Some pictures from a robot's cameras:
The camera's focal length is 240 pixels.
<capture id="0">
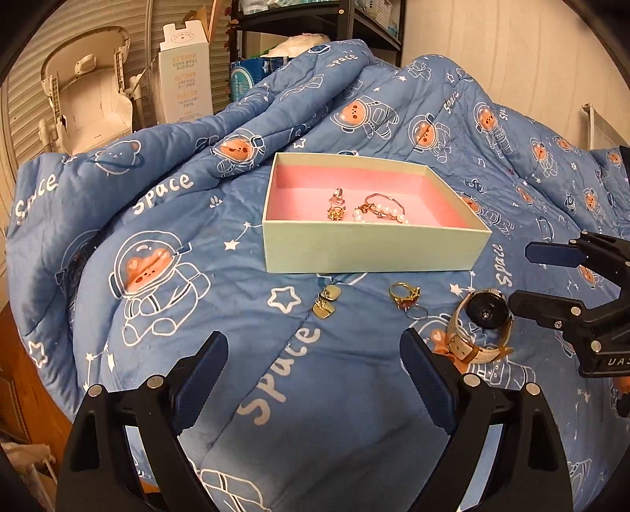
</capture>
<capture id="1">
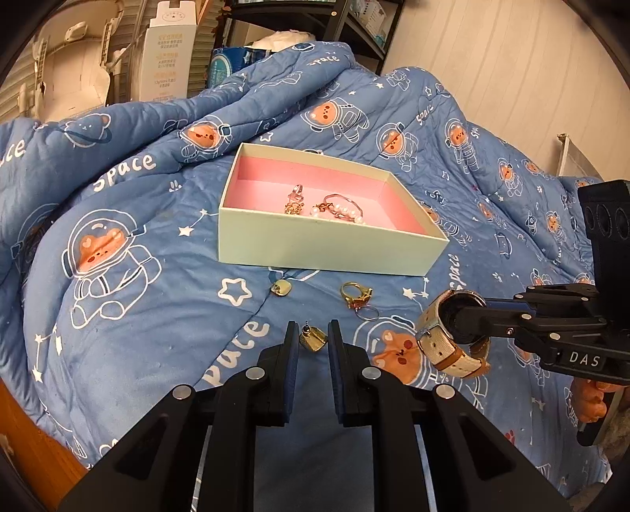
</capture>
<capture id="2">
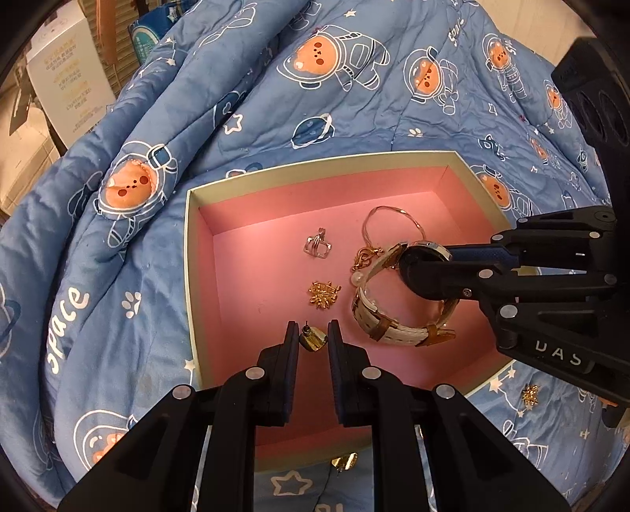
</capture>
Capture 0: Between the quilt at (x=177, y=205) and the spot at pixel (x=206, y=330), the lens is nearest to the spot at pixel (x=206, y=330).
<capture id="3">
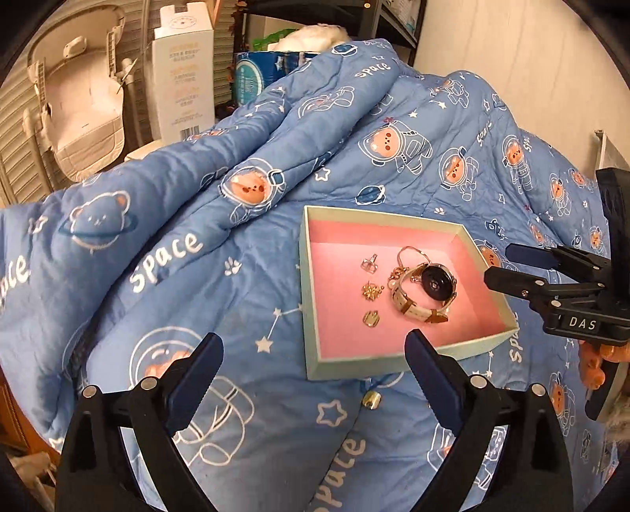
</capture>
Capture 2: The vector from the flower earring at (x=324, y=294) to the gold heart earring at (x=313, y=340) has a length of 2.9 cm.
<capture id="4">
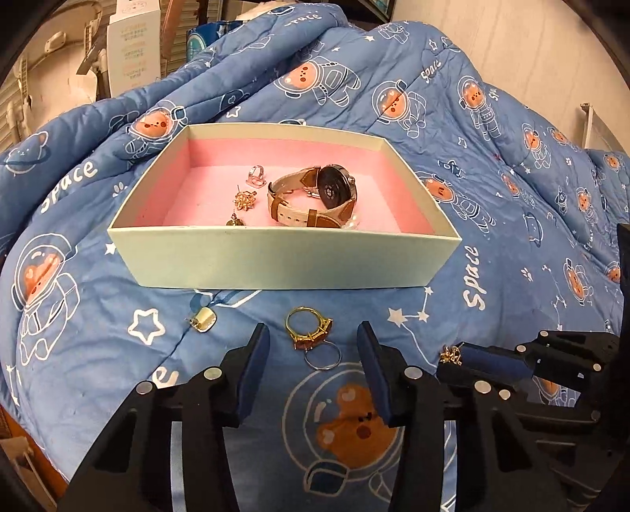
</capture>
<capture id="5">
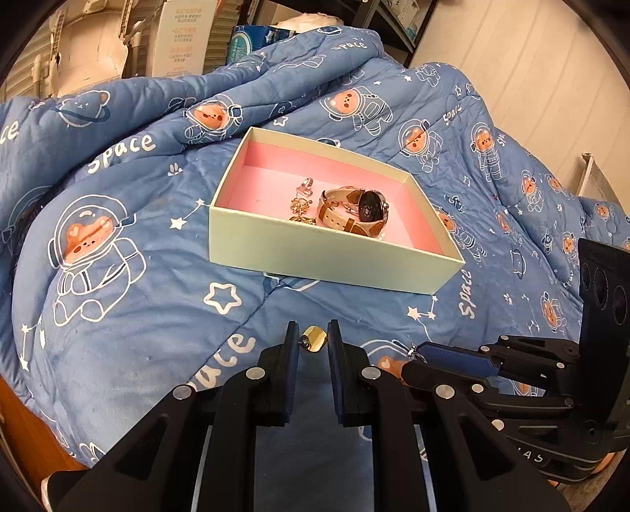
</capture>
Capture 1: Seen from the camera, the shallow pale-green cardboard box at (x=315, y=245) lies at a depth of 17.9 cm.
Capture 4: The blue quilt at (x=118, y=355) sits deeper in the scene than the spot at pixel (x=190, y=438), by 4.5 cm.
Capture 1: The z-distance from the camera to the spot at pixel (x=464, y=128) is 41.9 cm.
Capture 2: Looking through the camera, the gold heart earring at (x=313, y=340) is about 12.9 cm away.
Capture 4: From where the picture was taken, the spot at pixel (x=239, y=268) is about 12.1 cm away.
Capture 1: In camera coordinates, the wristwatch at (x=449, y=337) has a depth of 10.7 cm.
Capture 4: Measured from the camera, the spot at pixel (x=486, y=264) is 18.8 cm away.
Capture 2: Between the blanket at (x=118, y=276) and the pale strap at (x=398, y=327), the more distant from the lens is the blanket.
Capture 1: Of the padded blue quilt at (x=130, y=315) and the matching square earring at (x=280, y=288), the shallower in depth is the padded blue quilt.
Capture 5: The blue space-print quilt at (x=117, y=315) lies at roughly 10.1 cm from the camera.
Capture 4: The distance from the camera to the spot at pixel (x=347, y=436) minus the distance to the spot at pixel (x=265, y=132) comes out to -10.6 cm.
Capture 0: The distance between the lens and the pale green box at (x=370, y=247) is 17.7 cm.
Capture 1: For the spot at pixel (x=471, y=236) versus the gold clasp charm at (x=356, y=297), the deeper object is the spot at pixel (x=471, y=236).
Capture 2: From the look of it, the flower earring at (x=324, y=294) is 14.5 cm from the camera.
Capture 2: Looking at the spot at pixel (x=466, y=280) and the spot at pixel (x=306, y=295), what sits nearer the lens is the spot at pixel (x=466, y=280).
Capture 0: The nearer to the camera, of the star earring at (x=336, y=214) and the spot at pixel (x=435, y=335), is the spot at pixel (x=435, y=335).
